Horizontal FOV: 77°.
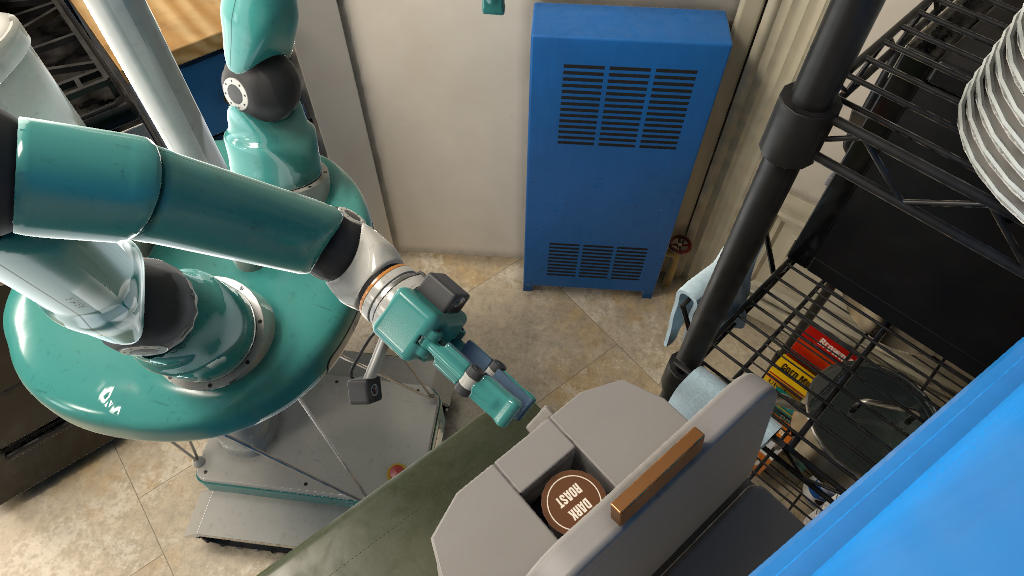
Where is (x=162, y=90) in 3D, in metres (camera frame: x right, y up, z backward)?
(-0.377, 0.213, -0.699)

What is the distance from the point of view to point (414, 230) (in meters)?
2.02

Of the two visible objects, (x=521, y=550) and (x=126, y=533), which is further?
(x=126, y=533)

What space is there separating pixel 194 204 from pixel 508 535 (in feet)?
1.07

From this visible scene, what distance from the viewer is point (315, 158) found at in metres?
1.01

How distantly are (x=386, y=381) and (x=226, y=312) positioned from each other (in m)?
0.82

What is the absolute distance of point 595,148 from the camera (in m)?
1.52

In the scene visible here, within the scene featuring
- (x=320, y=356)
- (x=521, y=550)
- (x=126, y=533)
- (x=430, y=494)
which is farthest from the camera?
(x=126, y=533)

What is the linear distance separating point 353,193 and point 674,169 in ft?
2.70

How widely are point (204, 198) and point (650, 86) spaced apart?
1089 mm

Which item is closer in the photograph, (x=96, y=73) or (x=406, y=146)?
(x=96, y=73)

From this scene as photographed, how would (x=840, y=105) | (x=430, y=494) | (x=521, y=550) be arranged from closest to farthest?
(x=840, y=105) → (x=521, y=550) → (x=430, y=494)

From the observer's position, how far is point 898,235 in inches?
23.36

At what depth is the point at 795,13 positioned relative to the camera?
4.282ft

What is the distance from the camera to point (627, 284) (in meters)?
1.95

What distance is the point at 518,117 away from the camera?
163.0 cm

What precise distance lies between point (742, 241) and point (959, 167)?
0.679 ft

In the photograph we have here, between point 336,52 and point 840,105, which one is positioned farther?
point 336,52

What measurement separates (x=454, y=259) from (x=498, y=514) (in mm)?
1684

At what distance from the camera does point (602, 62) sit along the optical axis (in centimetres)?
132.9

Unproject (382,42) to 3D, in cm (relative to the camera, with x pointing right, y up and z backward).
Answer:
(-29.6, 56.1, -148.1)

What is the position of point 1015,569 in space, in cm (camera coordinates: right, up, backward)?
(4.7, -2.6, -6.0)

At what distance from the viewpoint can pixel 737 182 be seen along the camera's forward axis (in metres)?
1.68
